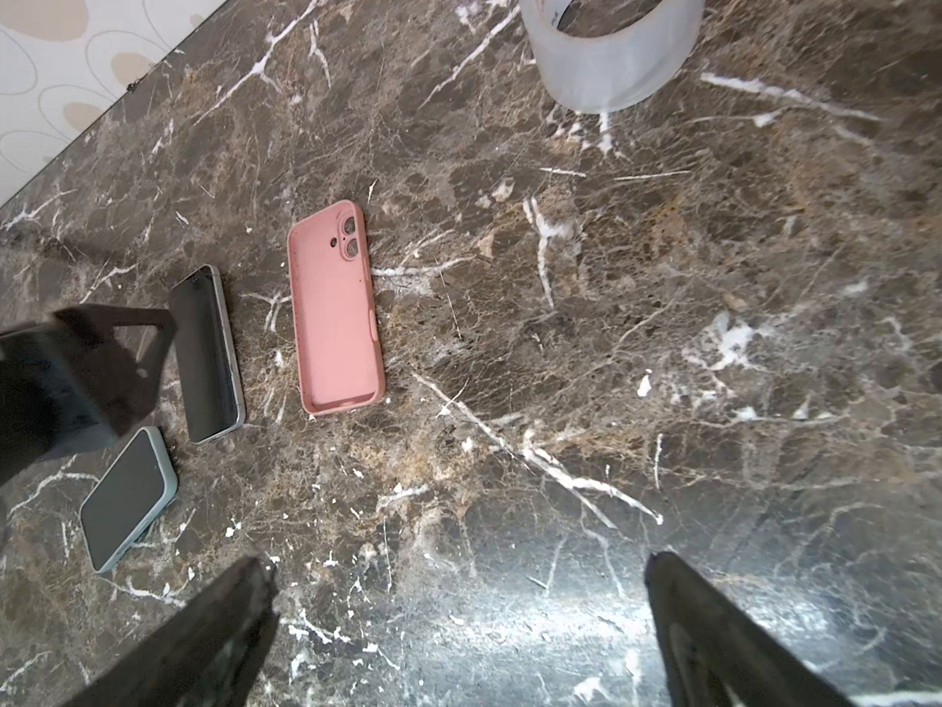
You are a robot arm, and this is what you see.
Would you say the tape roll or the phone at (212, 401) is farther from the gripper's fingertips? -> The phone.
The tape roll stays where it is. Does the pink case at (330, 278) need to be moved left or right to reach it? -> Right.
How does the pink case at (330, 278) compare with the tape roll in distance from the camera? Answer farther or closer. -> Farther.
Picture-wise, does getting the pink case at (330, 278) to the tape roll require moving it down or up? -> Up.
